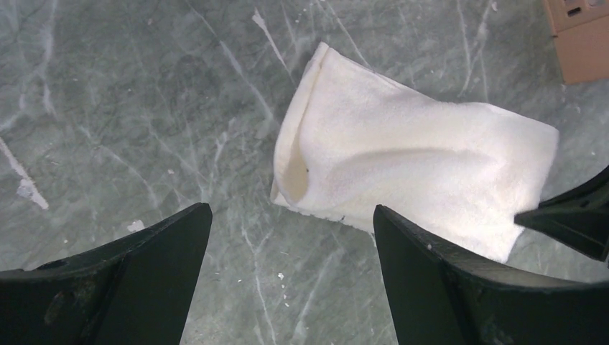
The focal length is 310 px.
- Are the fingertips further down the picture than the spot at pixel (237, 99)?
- Yes
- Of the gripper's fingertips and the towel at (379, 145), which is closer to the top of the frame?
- The towel at (379, 145)
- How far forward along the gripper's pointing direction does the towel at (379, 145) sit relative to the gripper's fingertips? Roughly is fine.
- ~5 inches
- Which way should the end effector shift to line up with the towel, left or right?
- Right
